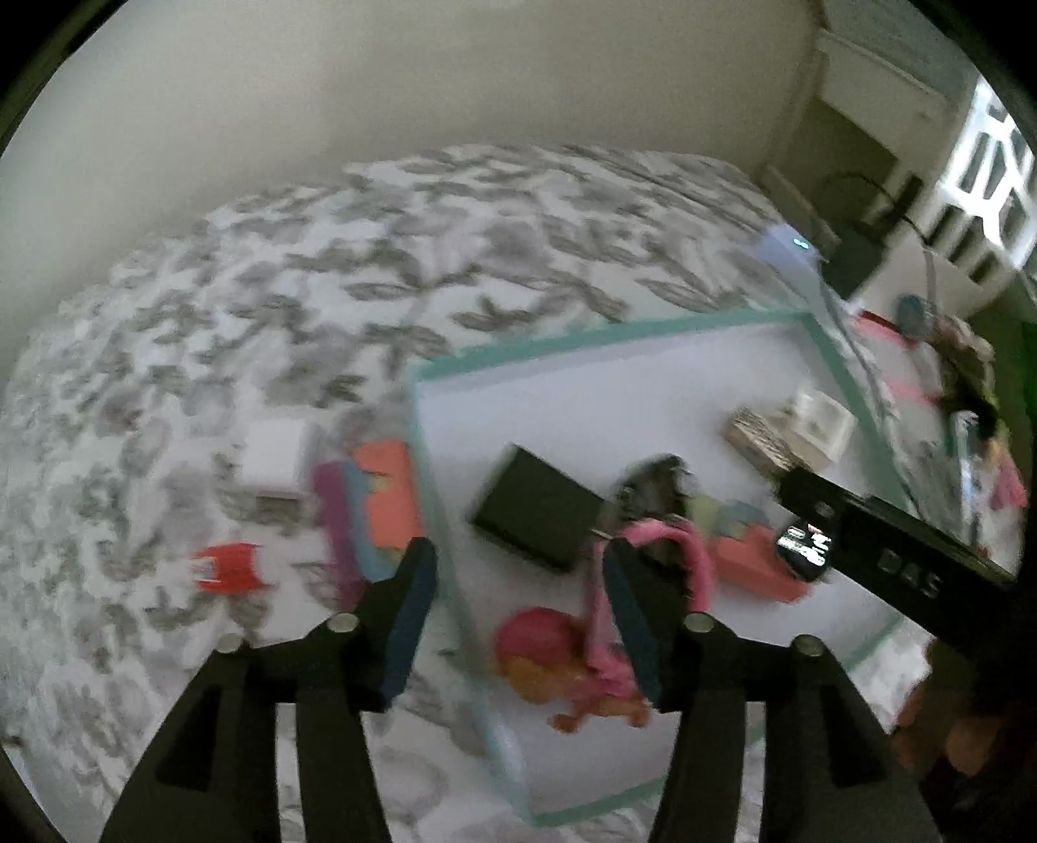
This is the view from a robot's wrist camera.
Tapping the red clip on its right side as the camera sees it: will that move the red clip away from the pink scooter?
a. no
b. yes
b

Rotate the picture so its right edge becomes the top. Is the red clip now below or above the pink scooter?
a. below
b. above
a

